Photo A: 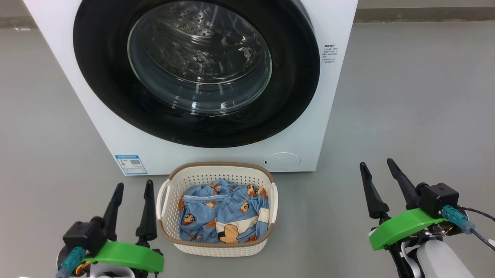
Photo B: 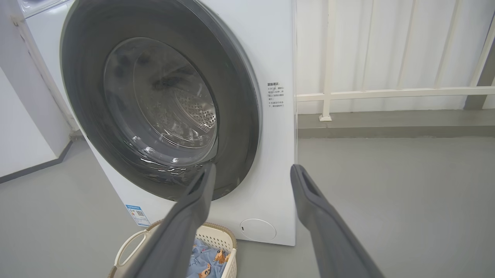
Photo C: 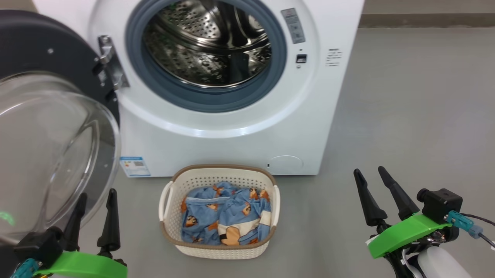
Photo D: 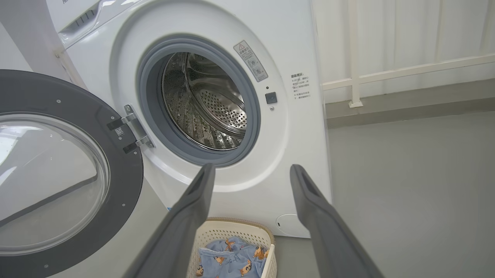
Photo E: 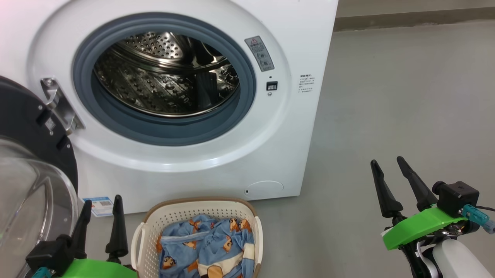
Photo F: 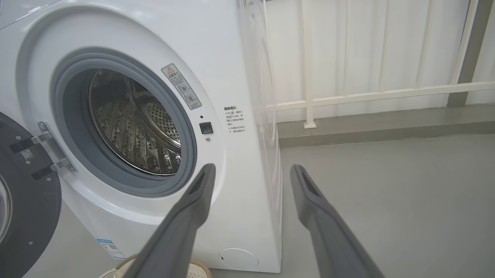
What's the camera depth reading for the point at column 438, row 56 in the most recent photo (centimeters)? 83.9 cm
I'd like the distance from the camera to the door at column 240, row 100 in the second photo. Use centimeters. 31.2 cm
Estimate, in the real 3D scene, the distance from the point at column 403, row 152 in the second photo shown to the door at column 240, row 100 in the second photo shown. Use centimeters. 96.5 cm
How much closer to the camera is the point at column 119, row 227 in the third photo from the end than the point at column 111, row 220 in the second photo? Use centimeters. 25.7 cm
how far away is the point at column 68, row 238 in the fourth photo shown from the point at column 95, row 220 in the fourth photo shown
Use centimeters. 6.3 cm
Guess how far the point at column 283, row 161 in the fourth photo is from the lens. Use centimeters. 42.6 cm
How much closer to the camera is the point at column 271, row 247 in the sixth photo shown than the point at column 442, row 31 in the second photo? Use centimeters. 36.7 cm
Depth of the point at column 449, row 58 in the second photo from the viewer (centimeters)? 84.2 cm
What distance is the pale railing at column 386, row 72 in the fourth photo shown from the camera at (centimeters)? 91.0 cm
